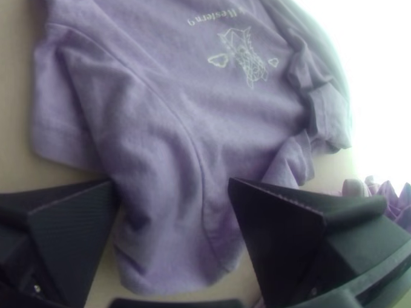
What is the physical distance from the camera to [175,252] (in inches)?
4.77

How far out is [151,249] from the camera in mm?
107

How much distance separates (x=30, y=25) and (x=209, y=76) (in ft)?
0.47

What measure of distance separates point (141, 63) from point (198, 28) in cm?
7.0

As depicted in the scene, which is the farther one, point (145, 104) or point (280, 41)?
point (280, 41)

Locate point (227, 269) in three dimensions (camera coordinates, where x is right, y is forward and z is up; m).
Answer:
(0.019, 0.140, -0.088)

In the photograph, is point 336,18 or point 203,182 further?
point 336,18

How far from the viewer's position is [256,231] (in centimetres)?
9.0

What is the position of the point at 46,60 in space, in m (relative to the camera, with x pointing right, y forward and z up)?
(-0.098, 0.092, 0.056)

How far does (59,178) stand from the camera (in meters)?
0.10

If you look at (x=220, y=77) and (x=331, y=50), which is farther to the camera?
(x=331, y=50)

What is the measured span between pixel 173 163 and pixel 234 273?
5.02 inches

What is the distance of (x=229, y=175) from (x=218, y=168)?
0.50 inches

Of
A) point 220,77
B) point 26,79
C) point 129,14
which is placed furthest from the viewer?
point 220,77

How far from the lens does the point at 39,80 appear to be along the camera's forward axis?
3.58 inches

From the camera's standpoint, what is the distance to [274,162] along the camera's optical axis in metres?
0.17

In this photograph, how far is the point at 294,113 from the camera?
7.79 inches

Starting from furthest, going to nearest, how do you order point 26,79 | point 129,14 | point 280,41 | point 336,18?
point 336,18 > point 280,41 > point 129,14 > point 26,79

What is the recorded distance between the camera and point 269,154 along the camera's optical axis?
17.8cm

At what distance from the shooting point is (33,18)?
0.08 metres

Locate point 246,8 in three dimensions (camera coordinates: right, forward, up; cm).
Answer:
(5.1, 18.8, 15.9)

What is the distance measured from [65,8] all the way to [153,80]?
0.08 m

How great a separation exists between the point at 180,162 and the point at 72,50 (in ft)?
0.31
